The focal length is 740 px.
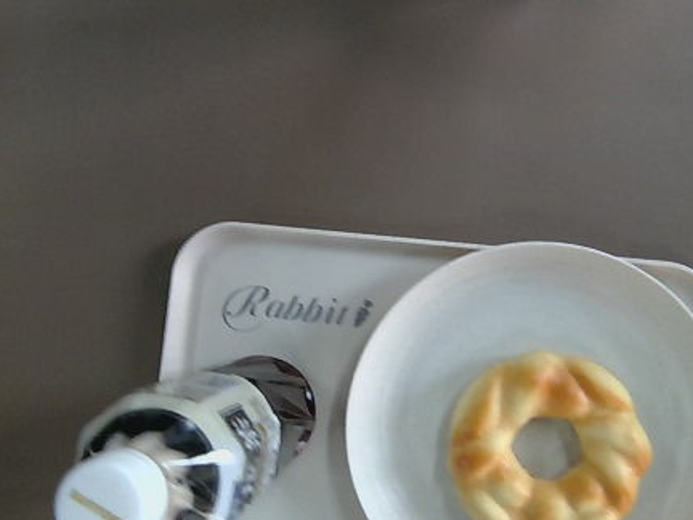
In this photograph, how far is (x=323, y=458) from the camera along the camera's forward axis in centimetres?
42.6

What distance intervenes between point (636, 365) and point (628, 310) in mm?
31

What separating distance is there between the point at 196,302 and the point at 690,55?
0.31 meters

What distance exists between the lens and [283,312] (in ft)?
1.42

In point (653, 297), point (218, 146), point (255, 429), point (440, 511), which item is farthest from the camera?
point (218, 146)

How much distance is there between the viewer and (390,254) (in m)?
0.43

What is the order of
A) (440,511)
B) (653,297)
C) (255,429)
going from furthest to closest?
(440,511) > (653,297) > (255,429)

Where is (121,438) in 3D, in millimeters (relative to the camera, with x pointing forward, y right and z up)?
(262, -80, -64)

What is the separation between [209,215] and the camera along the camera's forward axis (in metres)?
0.44

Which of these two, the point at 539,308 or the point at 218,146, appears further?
the point at 218,146

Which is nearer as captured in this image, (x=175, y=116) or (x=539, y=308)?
(x=539, y=308)

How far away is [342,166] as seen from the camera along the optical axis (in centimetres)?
43.5

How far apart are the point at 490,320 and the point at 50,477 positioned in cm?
28.0

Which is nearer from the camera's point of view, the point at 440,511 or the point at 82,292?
the point at 440,511

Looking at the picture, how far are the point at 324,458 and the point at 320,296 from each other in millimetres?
94

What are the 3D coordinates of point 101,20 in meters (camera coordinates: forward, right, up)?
(0.458, -0.149, 0.146)

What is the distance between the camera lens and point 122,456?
23.6 centimetres

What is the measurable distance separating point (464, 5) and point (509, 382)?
0.22 m

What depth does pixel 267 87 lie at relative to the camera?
443mm

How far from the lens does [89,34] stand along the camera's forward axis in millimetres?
459

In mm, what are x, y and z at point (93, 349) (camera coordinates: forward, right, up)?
(448, -153, -54)

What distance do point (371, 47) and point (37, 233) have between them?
231 mm

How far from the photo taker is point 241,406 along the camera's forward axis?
0.31 metres
